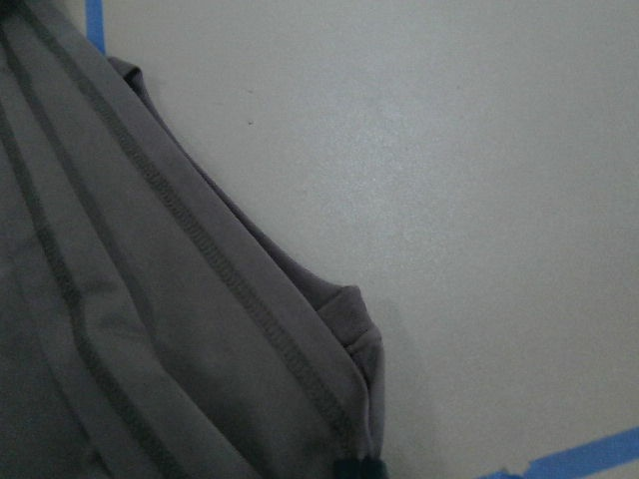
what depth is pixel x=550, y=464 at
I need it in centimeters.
roughly 16.8 cm
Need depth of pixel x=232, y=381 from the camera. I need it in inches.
roughly 7.1 in
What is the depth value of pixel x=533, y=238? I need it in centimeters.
roughly 20.9 cm
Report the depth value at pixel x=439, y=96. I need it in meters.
roughly 0.245 m
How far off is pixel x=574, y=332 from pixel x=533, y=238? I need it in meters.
roughly 0.044 m
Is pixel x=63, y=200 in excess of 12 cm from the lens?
yes
